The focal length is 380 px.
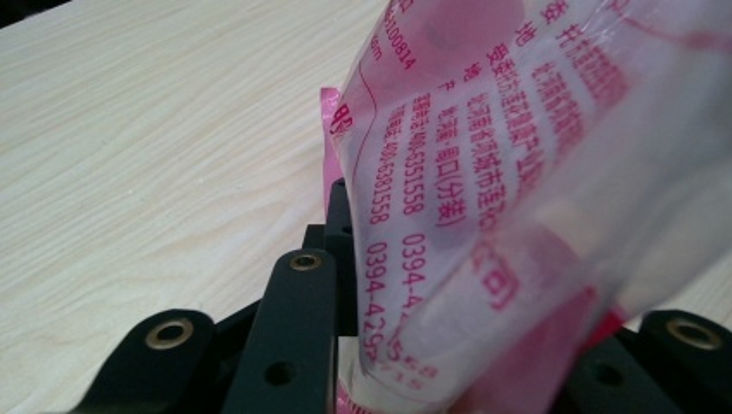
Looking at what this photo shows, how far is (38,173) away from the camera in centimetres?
22.5

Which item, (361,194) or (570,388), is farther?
(361,194)

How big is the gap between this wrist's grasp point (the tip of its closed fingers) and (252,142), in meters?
0.14

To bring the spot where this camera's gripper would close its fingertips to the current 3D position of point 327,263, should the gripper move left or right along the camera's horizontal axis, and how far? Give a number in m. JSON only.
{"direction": "left", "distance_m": 0.018}

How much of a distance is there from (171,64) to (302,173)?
161 mm

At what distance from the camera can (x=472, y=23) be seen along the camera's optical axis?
0.09 metres

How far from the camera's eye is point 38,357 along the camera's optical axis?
0.16 meters

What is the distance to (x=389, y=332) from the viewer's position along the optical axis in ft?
0.23

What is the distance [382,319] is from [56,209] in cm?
22.2

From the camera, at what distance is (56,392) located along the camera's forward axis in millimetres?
149

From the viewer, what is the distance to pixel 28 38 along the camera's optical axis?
1.078 feet

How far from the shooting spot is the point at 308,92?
239 mm

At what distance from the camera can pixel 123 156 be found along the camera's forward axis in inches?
8.87

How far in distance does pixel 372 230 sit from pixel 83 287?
16.6 centimetres

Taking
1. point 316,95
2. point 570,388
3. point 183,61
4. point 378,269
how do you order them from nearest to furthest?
point 570,388 < point 378,269 < point 316,95 < point 183,61

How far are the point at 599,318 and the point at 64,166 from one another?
28.0cm

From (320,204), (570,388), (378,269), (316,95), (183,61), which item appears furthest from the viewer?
(183,61)

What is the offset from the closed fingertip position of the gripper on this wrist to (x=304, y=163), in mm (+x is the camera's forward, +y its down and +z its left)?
(93, -26, 43)

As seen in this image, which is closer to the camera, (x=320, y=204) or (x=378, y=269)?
(x=378, y=269)

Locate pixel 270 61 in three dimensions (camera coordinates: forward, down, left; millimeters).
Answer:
(264, -103, 68)

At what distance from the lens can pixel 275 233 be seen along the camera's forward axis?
0.593 ft

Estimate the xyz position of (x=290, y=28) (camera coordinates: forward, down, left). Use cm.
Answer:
(28.6, -13.7, 5.8)

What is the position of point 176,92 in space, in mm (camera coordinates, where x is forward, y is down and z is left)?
(256, -79, 130)

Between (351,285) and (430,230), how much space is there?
23mm

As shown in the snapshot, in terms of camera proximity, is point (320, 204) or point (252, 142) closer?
point (320, 204)

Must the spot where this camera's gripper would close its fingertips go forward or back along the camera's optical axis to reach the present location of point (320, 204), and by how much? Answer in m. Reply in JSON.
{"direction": "forward", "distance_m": 0.076}

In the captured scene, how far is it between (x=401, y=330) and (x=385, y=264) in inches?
0.57
